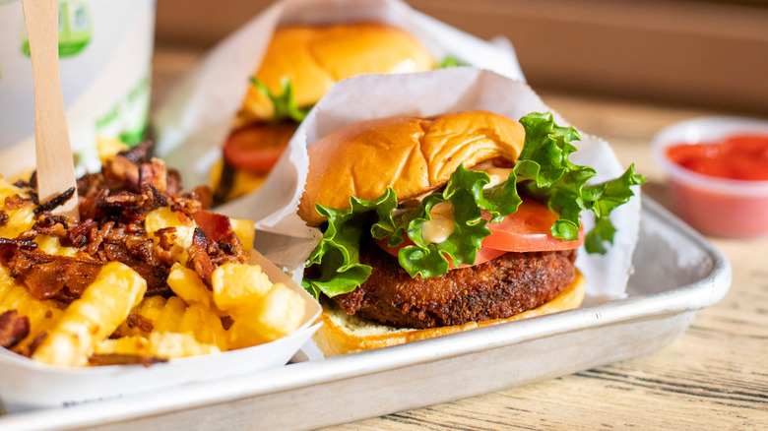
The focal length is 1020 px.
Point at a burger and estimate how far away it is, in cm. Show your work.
Position in the image: (449, 223)
Endpoints: (310, 256), (641, 182)
Span in pixels = √((641 - 310)² + (256 - 182)²) = 339 px
Physical span ≈ 12.2 cm
Depth = focal length × physical span / span in pixels = 1020 × 12.2 / 339 = 36.7 cm
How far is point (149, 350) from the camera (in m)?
0.306
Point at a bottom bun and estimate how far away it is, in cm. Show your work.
Position in the image: (384, 337)
Endpoints: (313, 338), (583, 299)
Span in pixels = √((583 - 313)² + (338 - 299)²) = 273 px
Physical span ≈ 9.9 cm
Depth = focal length × physical span / span in pixels = 1020 × 9.9 / 273 = 37.0 cm
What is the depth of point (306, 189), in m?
0.388
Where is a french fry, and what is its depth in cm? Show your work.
Position in the image: (157, 345)
Endpoints: (96, 345), (218, 347)
Span in pixels = √((218 - 96)² + (347 - 345)²) = 122 px
Physical span ≈ 3.7 cm
Depth = focal length × physical span / span in pixels = 1020 × 3.7 / 122 = 30.9 cm
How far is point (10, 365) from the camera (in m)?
0.300
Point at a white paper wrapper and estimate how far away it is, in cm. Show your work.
Position in the image: (422, 102)
Endpoints: (219, 209), (638, 188)
Span in pixels = √((638 - 219)² + (209 - 188)²) = 420 px
Physical span ≈ 17.1 cm
Depth = focal length × physical span / span in pixels = 1020 × 17.1 / 420 = 41.5 cm
